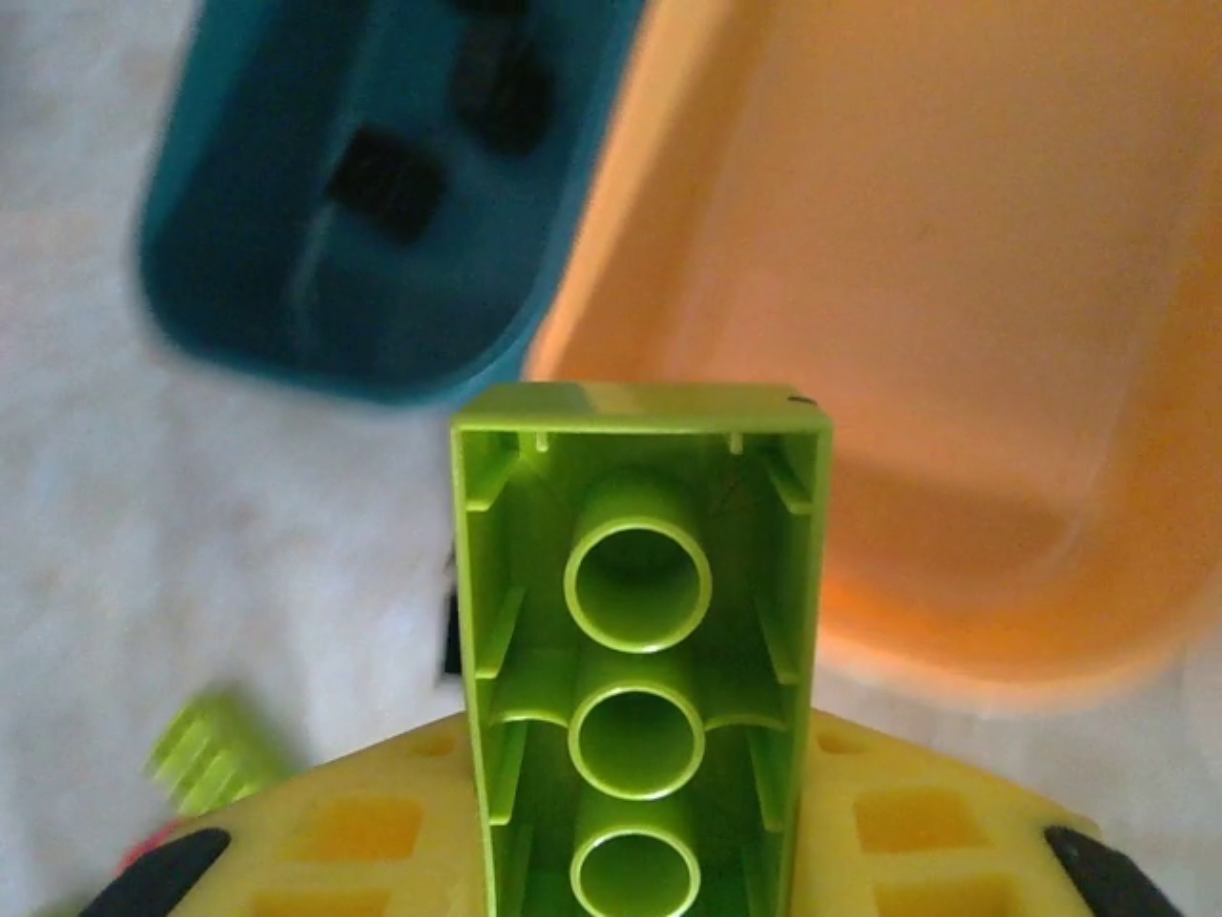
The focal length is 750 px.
narrower than 5 centimetres, the small black plastic brick near 388,180? Answer yes or no. -> Yes.
For this image, determine the depth of the orange-yellow tub. Reply in plain English. -> The estimated depth of the orange-yellow tub from the camera is 22.8 centimetres.
Guess how far the small black plastic brick near 388,180 is from the lens. Reply in plain English. -> Measured from the camera, the small black plastic brick near 388,180 is 27.2 centimetres away.
Give an estimate of the distance between the small black plastic brick near 388,180 and the orange-yellow tub near 936,214. Reply in plain English. -> A string stretched from the small black plastic brick near 388,180 to the orange-yellow tub near 936,214 would measure 18.8 centimetres.
